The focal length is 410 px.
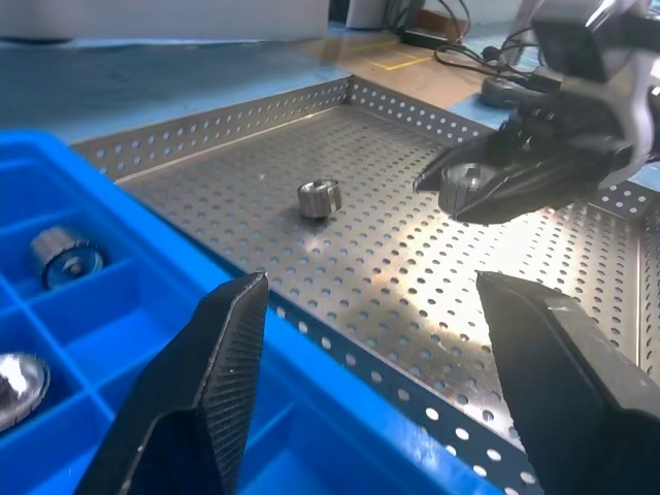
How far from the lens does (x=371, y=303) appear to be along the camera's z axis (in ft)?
0.874

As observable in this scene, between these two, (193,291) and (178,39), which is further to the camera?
(178,39)

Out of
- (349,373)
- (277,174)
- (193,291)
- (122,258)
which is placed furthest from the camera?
(277,174)

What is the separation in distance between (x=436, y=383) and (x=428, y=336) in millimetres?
32

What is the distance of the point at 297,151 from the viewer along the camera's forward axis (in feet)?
1.361

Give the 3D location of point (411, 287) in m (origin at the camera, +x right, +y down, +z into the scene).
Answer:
(0.057, 0.026, 0.285)

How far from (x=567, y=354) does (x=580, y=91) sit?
0.200 meters

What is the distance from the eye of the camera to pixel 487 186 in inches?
8.35

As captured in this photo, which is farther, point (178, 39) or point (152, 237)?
point (178, 39)

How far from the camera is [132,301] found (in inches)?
8.16

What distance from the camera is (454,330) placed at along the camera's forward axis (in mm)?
259

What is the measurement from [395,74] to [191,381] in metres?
0.767

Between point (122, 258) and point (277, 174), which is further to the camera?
point (277, 174)

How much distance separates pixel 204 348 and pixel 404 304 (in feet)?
0.709

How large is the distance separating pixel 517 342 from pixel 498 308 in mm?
10

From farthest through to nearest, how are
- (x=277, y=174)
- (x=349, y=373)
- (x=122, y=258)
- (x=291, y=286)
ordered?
(x=277, y=174) → (x=291, y=286) → (x=122, y=258) → (x=349, y=373)

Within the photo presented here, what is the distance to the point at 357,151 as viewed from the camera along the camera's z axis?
0.444 m

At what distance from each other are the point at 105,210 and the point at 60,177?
4.7 cm

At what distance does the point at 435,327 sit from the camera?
0.258 metres

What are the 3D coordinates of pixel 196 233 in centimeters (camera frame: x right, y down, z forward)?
(-9.2, -1.1, 27.5)

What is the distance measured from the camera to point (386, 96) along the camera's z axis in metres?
0.542

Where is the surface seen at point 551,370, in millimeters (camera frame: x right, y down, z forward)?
(39, 22, 72)

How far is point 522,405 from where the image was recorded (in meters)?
0.082
